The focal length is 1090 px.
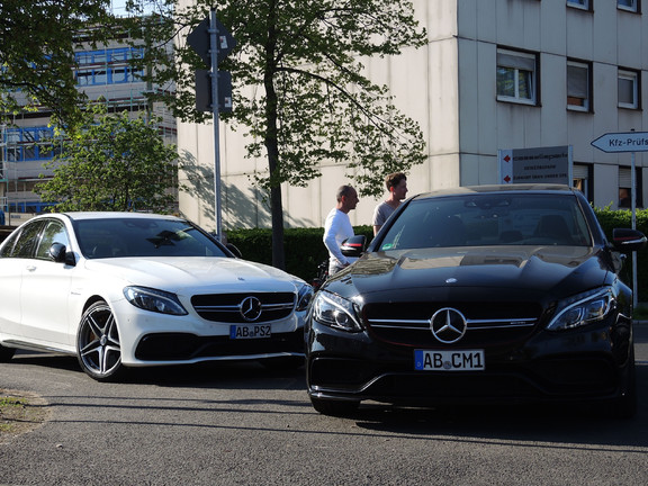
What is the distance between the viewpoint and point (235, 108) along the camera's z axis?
794 inches

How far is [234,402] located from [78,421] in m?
1.26

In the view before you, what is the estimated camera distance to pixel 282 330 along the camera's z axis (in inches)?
355

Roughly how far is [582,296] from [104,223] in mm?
5400

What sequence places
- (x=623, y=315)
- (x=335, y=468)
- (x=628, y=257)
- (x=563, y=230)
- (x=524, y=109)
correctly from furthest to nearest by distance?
(x=524, y=109) → (x=628, y=257) → (x=563, y=230) → (x=623, y=315) → (x=335, y=468)

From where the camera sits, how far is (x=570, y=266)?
646 cm

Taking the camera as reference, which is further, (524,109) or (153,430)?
(524,109)

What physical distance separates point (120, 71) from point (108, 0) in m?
45.4

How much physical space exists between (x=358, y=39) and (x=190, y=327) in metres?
12.8

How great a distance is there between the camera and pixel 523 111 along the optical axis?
95.1 ft

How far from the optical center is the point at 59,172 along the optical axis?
39.5 meters

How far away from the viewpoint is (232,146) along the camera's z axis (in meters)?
32.5

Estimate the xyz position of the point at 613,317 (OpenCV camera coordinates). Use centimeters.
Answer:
(162, 42, 609)

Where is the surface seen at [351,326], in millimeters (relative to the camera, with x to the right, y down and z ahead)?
(158, 481, 6248)

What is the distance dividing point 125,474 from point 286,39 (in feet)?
49.6

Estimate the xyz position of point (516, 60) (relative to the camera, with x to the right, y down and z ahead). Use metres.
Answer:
(5.13, -4.86, 29.04)

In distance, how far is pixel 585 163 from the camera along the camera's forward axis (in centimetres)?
3122

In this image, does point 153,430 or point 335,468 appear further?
point 153,430

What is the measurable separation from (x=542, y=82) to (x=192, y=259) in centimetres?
2153

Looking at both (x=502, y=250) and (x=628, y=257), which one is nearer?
(x=502, y=250)

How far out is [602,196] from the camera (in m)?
31.6

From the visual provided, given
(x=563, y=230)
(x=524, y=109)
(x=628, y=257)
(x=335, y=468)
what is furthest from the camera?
(x=524, y=109)

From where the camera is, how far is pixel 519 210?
25.3 ft
